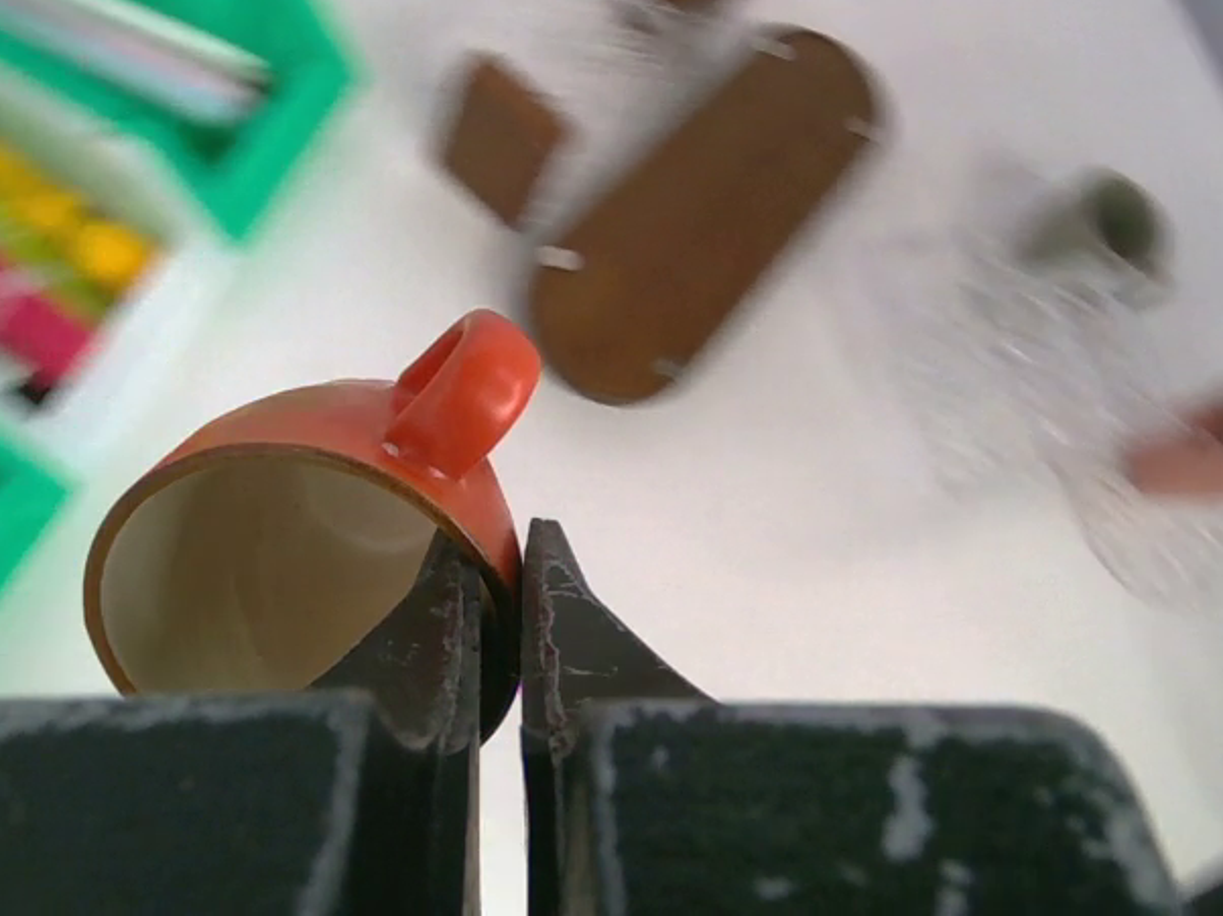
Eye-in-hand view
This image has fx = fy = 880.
the brown wooden tray at pixel x=659, y=260 to the mug at pixel x=263, y=541 dist (cm): 34.2
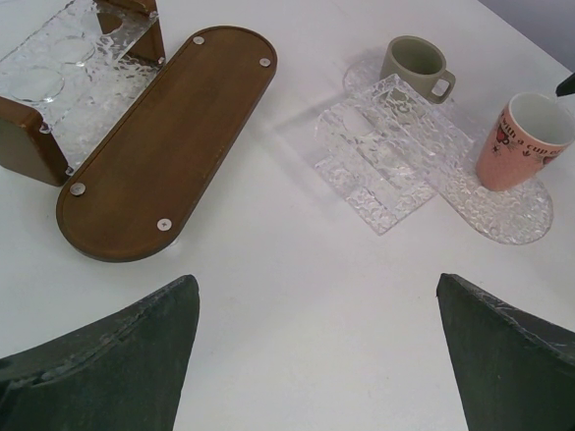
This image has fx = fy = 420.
the brown wooden tray at pixel x=140, y=180 to the pink mug at pixel x=534, y=131 dist (cm): 36.6
